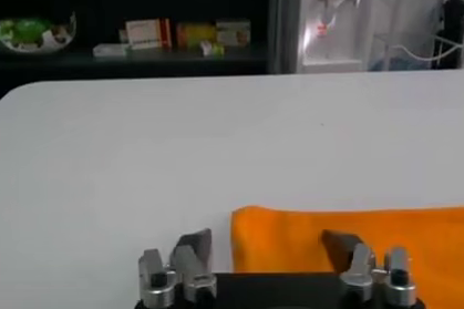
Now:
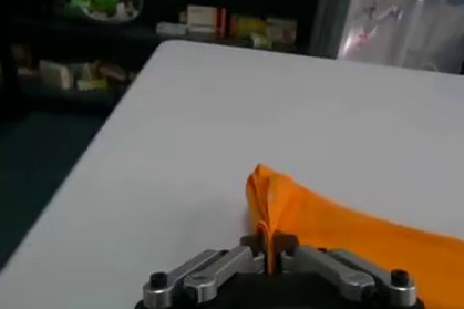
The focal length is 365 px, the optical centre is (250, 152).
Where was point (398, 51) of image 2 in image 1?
[362, 39]
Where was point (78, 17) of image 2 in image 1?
[2, 52]
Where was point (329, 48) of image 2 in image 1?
[288, 46]
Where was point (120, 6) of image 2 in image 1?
[46, 34]
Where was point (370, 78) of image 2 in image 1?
[310, 95]
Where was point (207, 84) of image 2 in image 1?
[51, 152]
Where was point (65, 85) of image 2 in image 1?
hidden
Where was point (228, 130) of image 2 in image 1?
[48, 248]
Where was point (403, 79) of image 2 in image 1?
[357, 89]
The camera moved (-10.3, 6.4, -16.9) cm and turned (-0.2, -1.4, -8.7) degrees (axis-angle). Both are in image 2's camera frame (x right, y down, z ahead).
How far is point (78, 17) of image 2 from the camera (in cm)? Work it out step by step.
Same point in image 1: (2, 52)
Lens distortion: small
Corrected for the turn = (2, 52) rotated by (0.2, 1.4, 8.7) degrees = (32, 17)
Parallax in x = 32 − 78 = -46 px
Pixels from centre = 32 − 250 = -218 px
Depth = (focal length × move right − pixels from centre × move ahead) / parallax = (365 × (-10.3) − (-218) × (-16.9)) / (-46) = (-3759.5 − 3684.2) / (-46) = -7443.7 / (-46) = 161.8 cm
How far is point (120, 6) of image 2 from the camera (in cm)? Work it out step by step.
Same point in image 1: (46, 34)
Lens distortion: small
Corrected for the turn = (46, 34) rotated by (0.2, 1.4, 8.7) degrees = (77, 6)
Parallax in x = 77 − 120 = -43 px
Pixels from centre = 77 − 250 = -173 px
Depth = (focal length × move right − pixels from centre × move ahead) / parallax = (365 × (-10.3) − (-173) × (-16.9)) / (-43) = (-3759.5 − 2923.7) / (-43) = -6683.2 / (-43) = 155.4 cm
